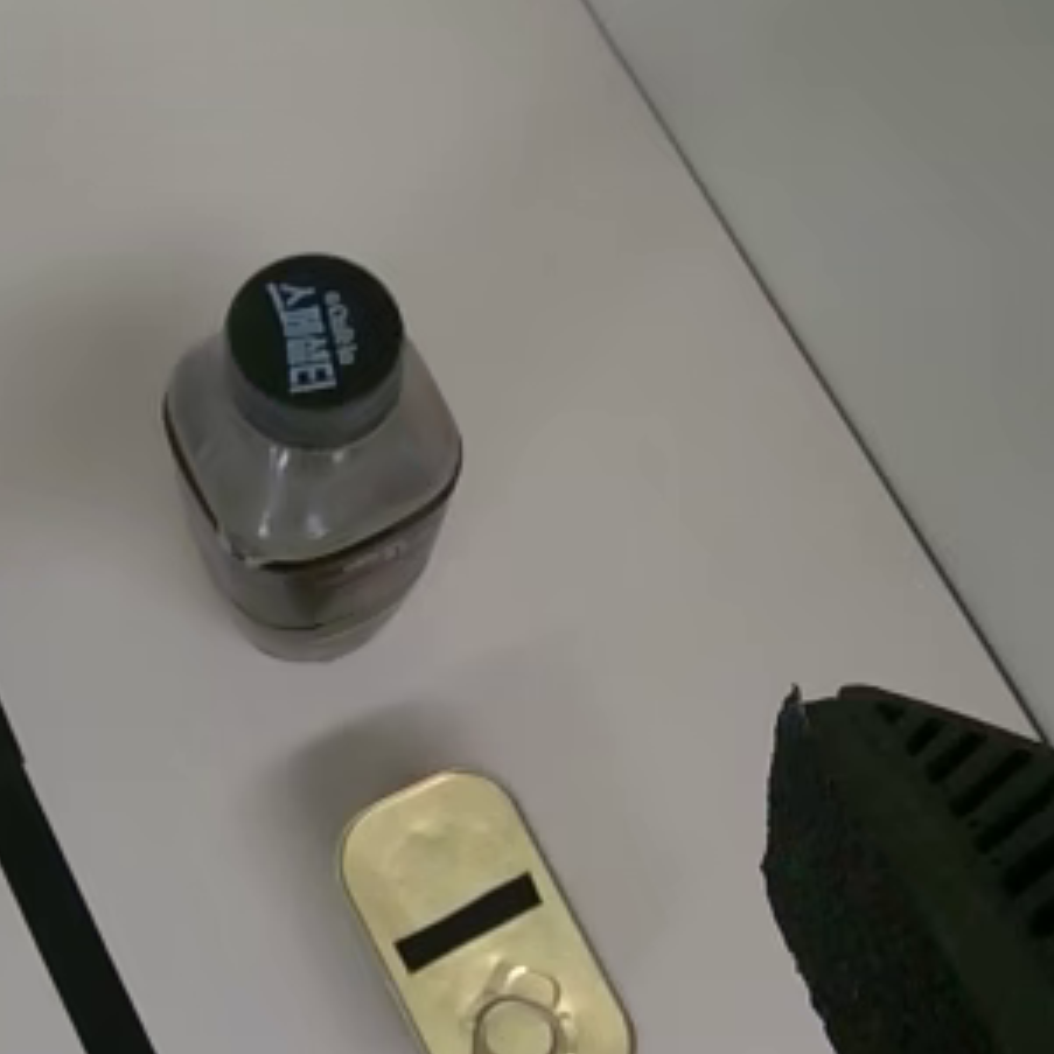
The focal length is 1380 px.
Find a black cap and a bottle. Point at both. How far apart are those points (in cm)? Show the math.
Black cap: at (316, 330), depth ≈ 29.7 cm
Bottle: at (309, 425), depth ≈ 29.7 cm
Offset across the image ≈ 2.0 cm
Depth offset = 29.7 - 29.7 = 0.0 cm
Total distance = √(offset across the image² + depth offset²) = √(2.0² + 0.0²) = 2.0 cm
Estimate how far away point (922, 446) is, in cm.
45.4
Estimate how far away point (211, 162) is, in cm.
49.5
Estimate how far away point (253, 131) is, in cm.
50.0
